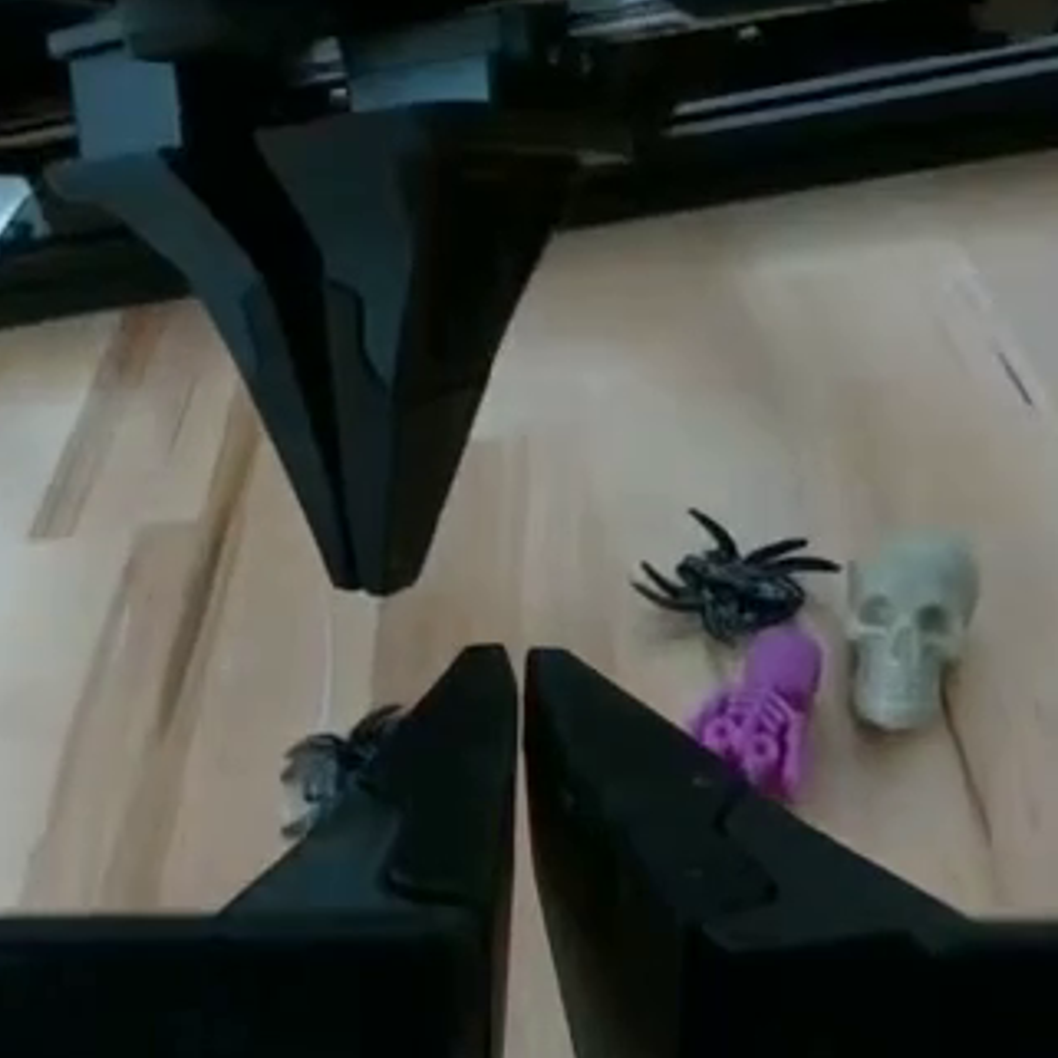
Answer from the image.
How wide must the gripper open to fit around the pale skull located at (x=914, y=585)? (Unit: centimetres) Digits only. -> 1.6
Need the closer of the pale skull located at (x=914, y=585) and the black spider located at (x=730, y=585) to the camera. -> pale skull
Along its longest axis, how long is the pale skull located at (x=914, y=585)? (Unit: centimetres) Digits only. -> 2.9
